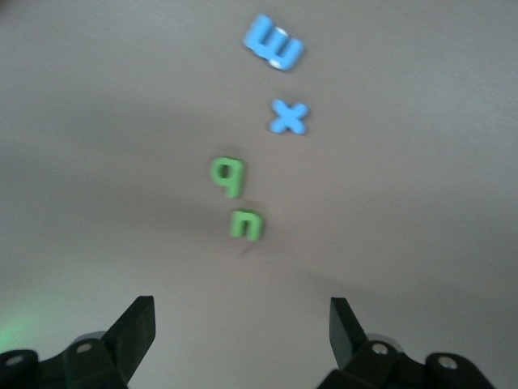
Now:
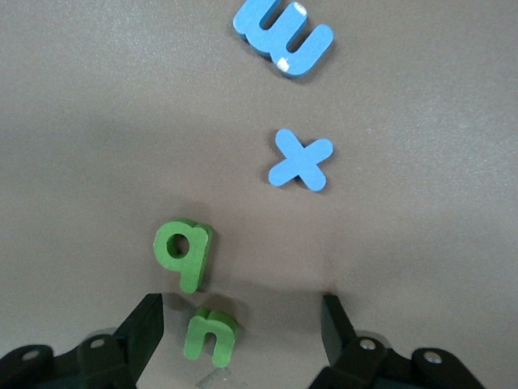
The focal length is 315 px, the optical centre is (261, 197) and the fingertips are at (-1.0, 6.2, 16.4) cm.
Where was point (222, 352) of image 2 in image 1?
[253, 231]
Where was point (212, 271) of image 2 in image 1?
[245, 185]
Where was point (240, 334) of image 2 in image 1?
[265, 222]
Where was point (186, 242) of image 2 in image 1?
[229, 169]
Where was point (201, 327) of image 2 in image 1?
[238, 217]
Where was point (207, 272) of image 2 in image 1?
[243, 186]
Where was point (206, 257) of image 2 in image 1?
[241, 177]
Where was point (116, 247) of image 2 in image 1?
[188, 175]
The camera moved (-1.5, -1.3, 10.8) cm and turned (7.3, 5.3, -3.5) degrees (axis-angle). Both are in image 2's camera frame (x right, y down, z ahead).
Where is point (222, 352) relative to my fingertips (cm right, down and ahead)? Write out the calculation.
In image 1: (253, 231)
Lens distortion: small
Without the rotation = (253, 231) rotated by (-7.3, -5.3, 3.5) degrees = (220, 271)
Parallax in y = 271 − 352 = -81 px
Pixels from centre = 271 − 197 = 74 px
Depth = (focal length × move down − pixels from centre × move ahead) ÷ parallax = (315 × (-1.3) − 74 × 10.8) ÷ (-81) = (-409.5 − 799.2) ÷ (-81) = -1208.7 ÷ (-81) = 14.9 cm
Right of the camera = (x − centre x) × depth ÷ focal length = (222 − 261) × 14.9 ÷ 315 = -1.8 cm
Down from the camera = (y − centre y) × depth ÷ focal length = (352 − 197) × 14.9 ÷ 315 = 7.3 cm
From the fingertips = (right, down, depth) − fingertips = (-1.8, 7.3, 14.9) − (-1.0, 6.2, 16.4) = (-0.8, 1.1, -1.5) cm
Between the fingers? maybe
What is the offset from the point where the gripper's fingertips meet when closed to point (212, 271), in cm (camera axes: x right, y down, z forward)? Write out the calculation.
In image 1: (245, 185)
Lens distortion: small
Without the rotation = (245, 185) rotated by (-7.3, -5.3, 3.5) degrees = (215, 223)
Parallax in y = 223 − 271 = -48 px
Pixels from centre = 223 − 197 = 26 px
Depth = (focal length × move down − pixels from centre × move ahead) ÷ parallax = (315 × (-1.3) − 26 × 10.8) ÷ (-48) = (-409.5 − 280.8) ÷ (-48) = -690.3 ÷ (-48) = 14.4 cm
Right of the camera = (x − centre x) × depth ÷ focal length = (212 − 261) × 14.4 ÷ 315 = -2.2 cm
Down from the camera = (y − centre y) × depth ÷ focal length = (271 − 197) × 14.4 ÷ 315 = 3.4 cm
From the fingertips = (right, down, depth) − fingertips = (-2.2, 3.4, 14.4) − (-1.0, 6.2, 16.4) = (-1.2, -2.8, -2.0) cm
Between the fingers? no
